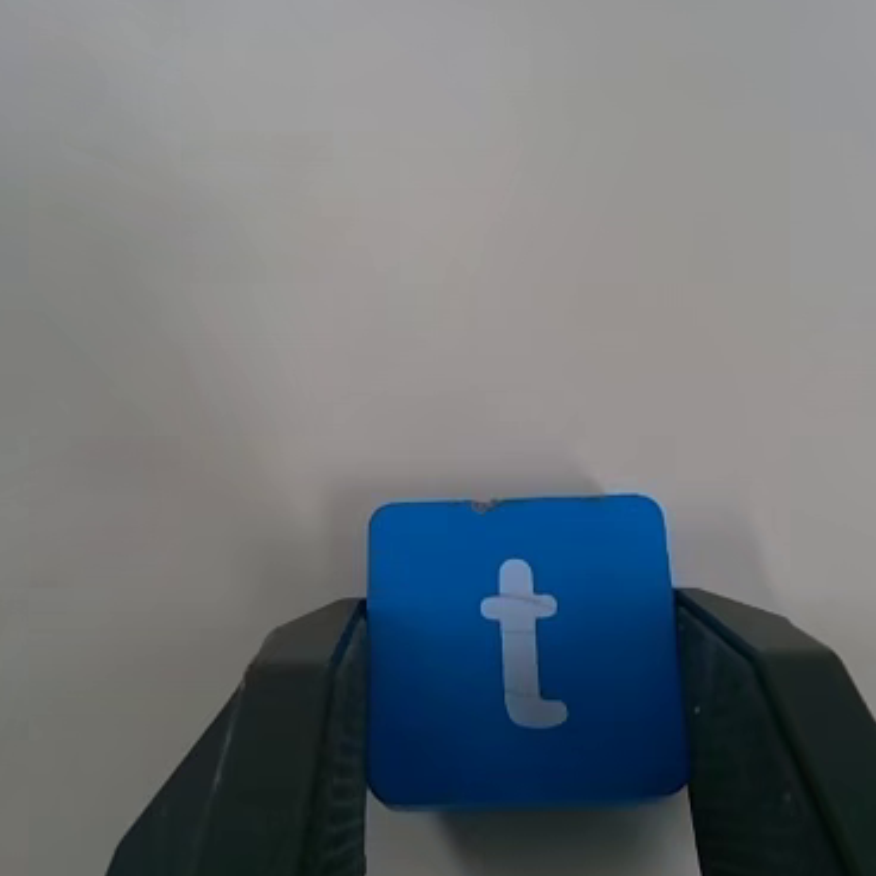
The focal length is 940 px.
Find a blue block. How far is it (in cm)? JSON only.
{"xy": [524, 679], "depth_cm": 9.5}
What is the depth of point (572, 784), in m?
0.091
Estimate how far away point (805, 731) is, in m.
0.068
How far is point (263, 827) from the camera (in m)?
0.063
